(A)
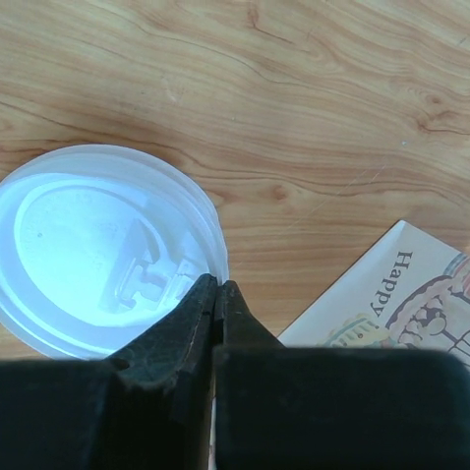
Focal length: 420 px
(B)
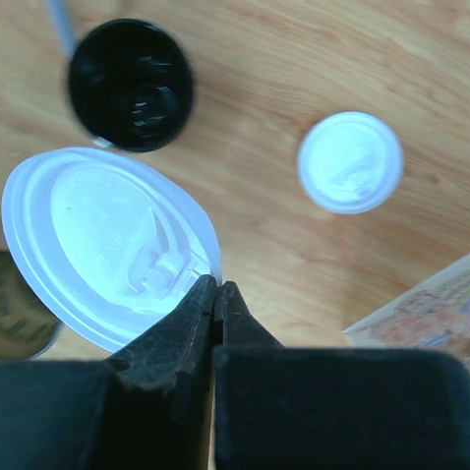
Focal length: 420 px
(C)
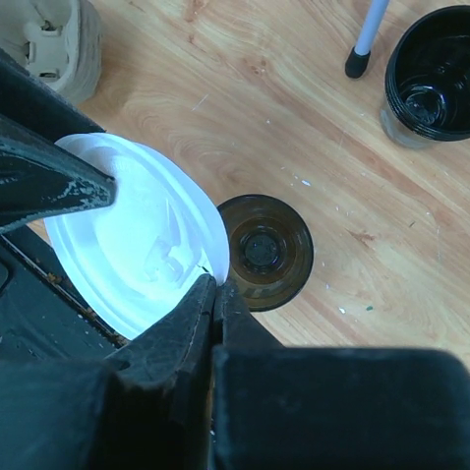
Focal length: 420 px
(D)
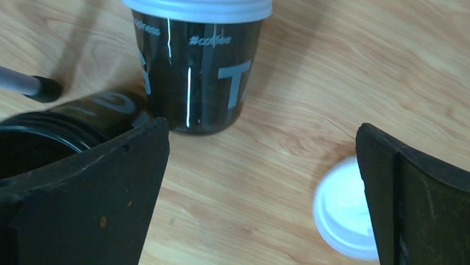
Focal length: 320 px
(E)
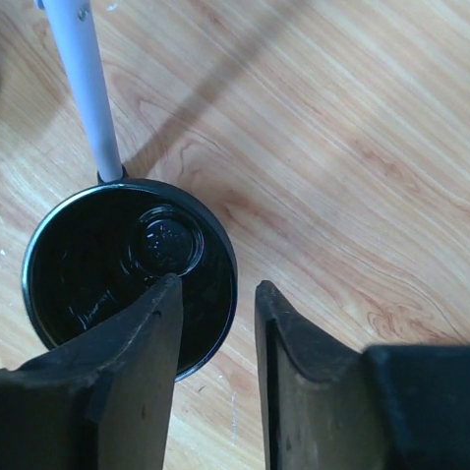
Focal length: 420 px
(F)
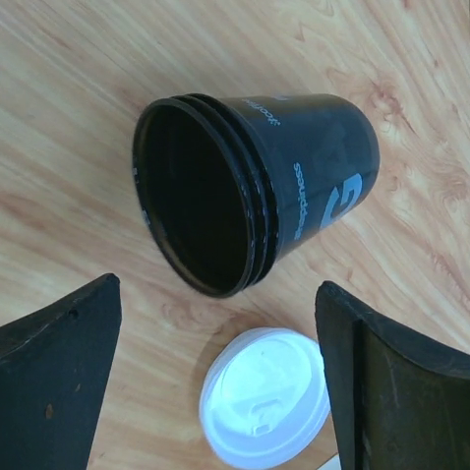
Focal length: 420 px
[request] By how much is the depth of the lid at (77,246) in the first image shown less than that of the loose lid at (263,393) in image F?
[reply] 117mm
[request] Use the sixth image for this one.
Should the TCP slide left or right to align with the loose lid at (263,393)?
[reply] Right
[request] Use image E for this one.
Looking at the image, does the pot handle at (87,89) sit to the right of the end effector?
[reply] No
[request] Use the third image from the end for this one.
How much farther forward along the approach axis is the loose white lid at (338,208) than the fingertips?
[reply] 17mm
